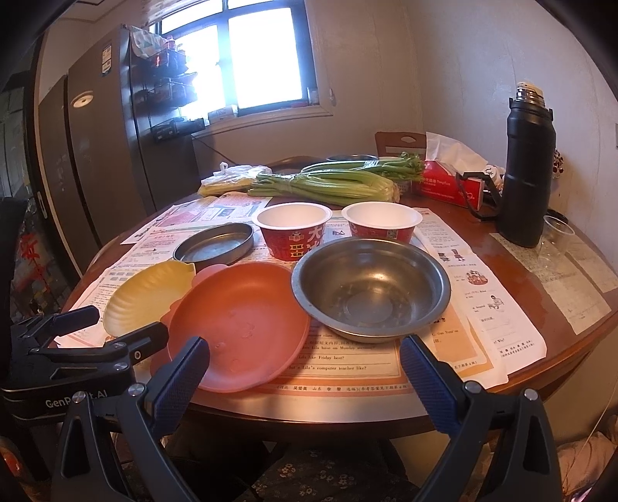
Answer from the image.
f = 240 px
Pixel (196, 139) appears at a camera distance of 128.7cm.
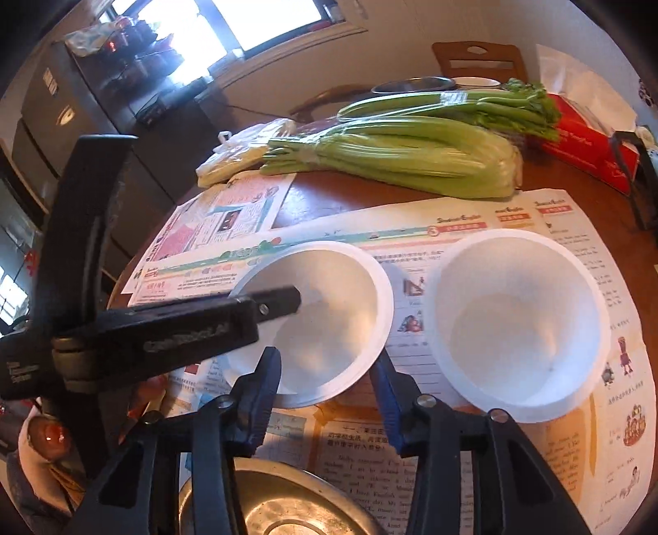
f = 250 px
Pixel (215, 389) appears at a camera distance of 18.9cm.
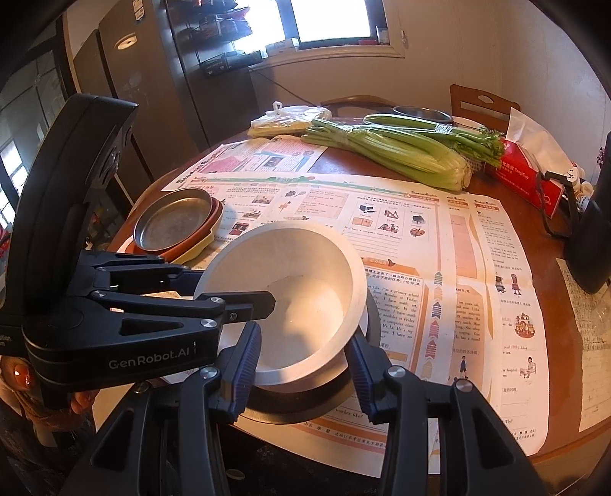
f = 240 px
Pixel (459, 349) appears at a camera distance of 16.8cm.
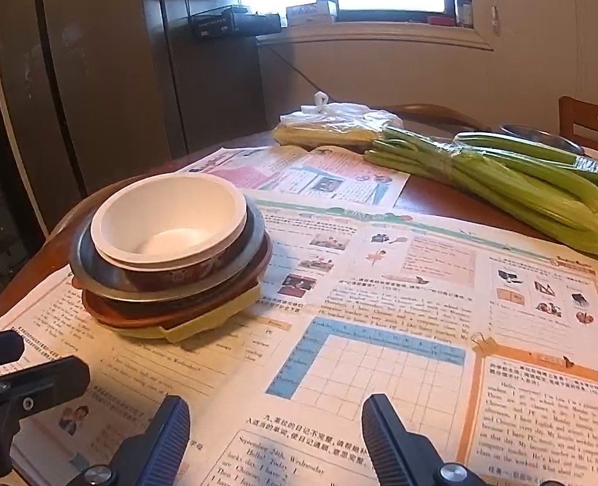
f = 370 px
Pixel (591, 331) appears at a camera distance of 21.2cm.
